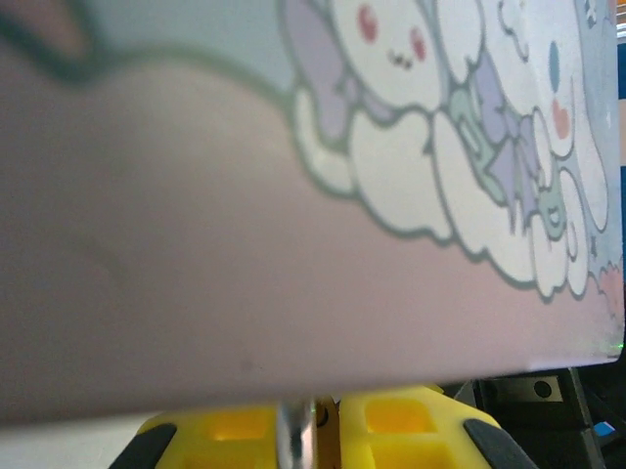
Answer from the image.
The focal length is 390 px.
**Question:** The surface at (x=506, y=405): how much farther than the surface at (x=110, y=449)? Roughly is fine.
**Answer:** Estimated 55 millimetres.

**Question:** Between the surface at (x=528, y=406) and the surface at (x=244, y=421), which is nearer the lens?
**Answer:** The surface at (x=244, y=421), I think.

**Question:** Which is closer to the camera if you compare the surface at (x=98, y=453) and the surface at (x=442, y=434)?
**Answer:** Going with the surface at (x=442, y=434).

**Question:** What's the depth of the surface at (x=408, y=417) in this frame? Roughly is fine.
**Answer:** Its depth is about 66 millimetres.

